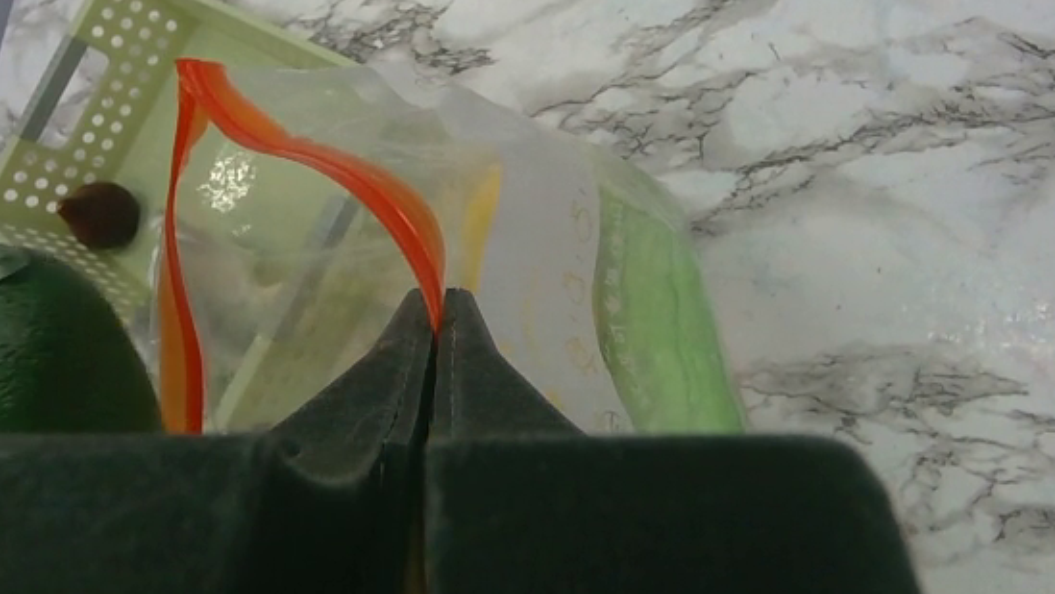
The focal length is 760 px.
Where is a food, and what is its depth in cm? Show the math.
Position in the image: (98, 212)
Endpoints: (83, 187), (124, 245)
Size in the image = sqrt((124 - 83)**2 + (245 - 187)**2) = 71 px
Real size ~ 5.1 cm
Depth = focal length * real size / size in the image = 760 * 5.1 / 71 = 54.6 cm
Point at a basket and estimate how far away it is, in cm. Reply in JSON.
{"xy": [137, 22], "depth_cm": 55.0}
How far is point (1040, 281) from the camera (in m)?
0.305
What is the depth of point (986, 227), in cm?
31.8
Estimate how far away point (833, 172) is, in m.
0.352
